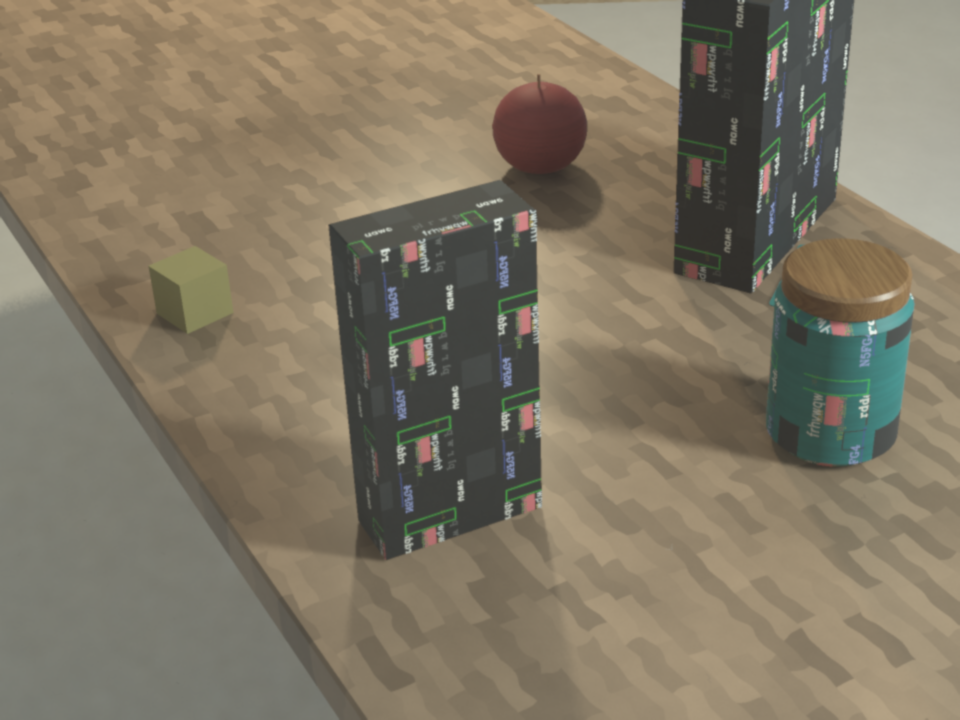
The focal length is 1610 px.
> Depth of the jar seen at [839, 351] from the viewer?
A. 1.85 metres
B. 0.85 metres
B
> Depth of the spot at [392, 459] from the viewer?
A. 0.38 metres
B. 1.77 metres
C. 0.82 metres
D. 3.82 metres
C
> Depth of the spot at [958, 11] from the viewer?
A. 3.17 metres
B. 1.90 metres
A
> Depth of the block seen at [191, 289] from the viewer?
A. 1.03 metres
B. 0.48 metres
A
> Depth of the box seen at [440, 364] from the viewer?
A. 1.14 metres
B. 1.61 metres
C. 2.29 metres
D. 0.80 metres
D
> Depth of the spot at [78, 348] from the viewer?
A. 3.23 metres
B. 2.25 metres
B
